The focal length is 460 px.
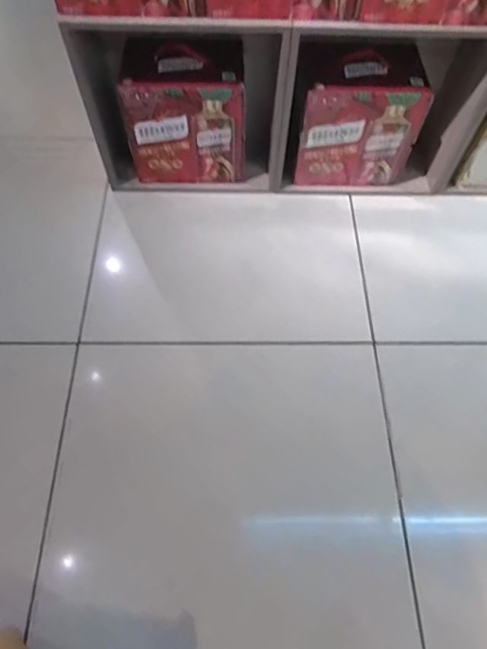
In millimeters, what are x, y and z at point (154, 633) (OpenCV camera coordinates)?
(-141, 492, 726)

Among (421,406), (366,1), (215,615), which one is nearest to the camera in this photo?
(366,1)

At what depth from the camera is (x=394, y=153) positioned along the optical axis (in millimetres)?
1027

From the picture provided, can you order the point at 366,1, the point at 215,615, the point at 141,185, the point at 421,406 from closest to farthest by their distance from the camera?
the point at 366,1, the point at 215,615, the point at 421,406, the point at 141,185

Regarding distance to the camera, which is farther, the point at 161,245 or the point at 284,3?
the point at 161,245

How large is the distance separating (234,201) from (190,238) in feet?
0.463

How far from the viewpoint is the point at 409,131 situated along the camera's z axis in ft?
3.204

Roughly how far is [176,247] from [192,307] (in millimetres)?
155

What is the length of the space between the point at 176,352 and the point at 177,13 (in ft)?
2.013

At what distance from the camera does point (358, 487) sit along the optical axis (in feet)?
2.845

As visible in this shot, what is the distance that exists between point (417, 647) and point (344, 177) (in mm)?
947

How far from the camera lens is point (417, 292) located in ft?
3.513

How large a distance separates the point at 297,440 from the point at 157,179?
2.280 feet

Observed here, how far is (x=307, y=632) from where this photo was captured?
2.588ft

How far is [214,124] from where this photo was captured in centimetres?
97.4

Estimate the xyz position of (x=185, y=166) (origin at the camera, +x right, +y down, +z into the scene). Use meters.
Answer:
(-0.137, -0.373, 1.077)

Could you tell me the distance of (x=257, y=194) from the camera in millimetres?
1115

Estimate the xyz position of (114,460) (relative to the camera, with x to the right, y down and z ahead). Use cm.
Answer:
(-27.2, 28.6, 96.1)

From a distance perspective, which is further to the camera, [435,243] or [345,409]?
[435,243]

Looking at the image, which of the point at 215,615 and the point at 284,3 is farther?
the point at 215,615

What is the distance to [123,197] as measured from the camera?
3.642 ft

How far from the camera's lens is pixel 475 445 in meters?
0.925

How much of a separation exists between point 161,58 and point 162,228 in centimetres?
36.4
